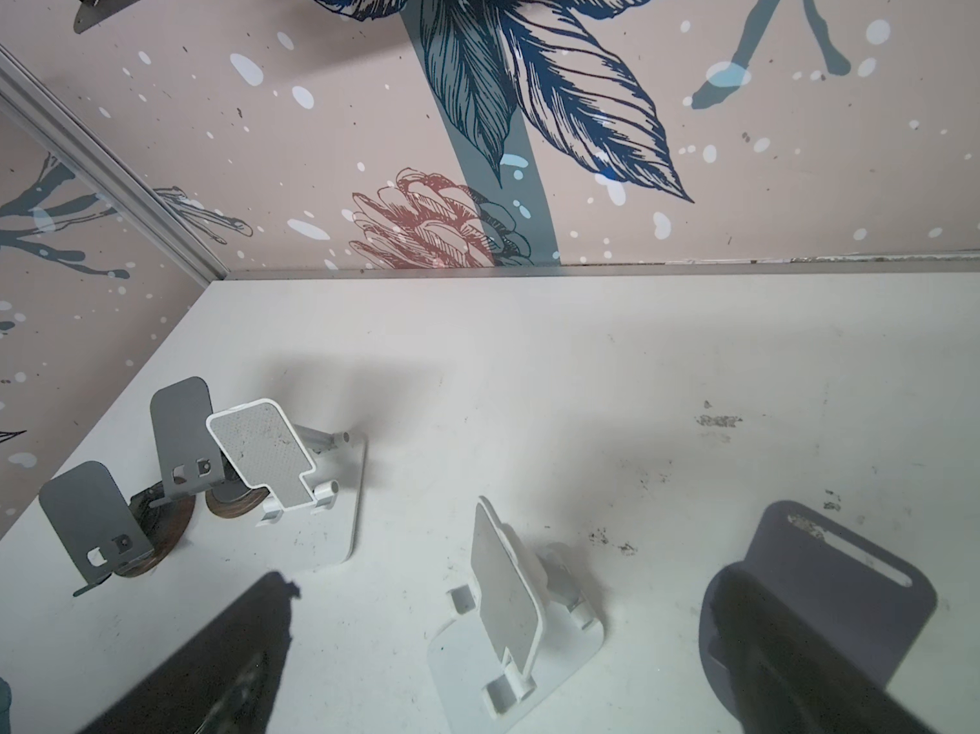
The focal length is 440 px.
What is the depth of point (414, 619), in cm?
31.9
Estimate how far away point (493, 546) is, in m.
0.215
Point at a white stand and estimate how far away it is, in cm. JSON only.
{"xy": [524, 633], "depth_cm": 19.9}
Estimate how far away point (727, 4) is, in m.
0.297
